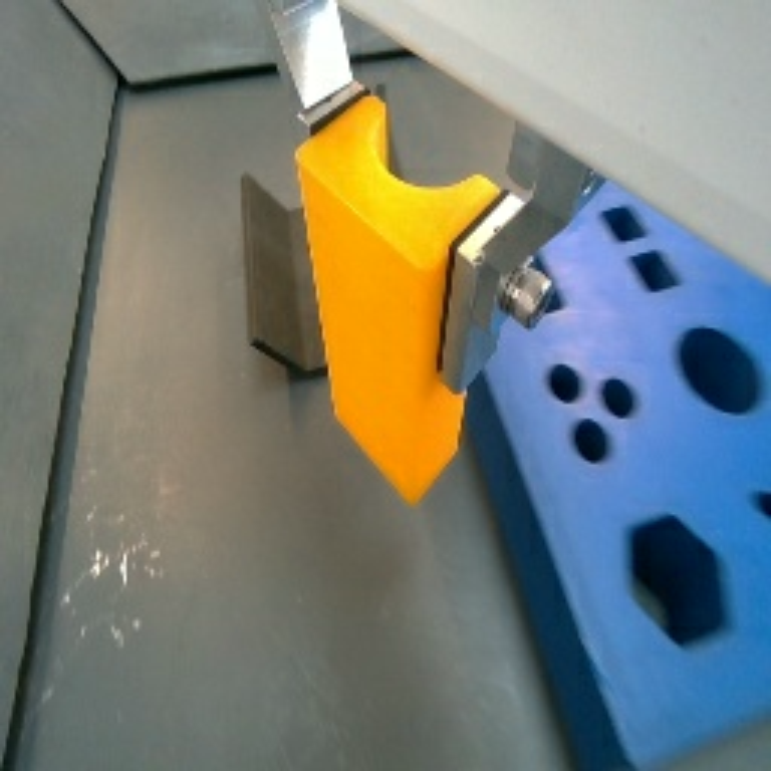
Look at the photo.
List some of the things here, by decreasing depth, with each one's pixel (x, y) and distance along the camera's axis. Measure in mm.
gray metal angle bracket: [281, 293], 307 mm
blue board with holes: [624, 438], 223 mm

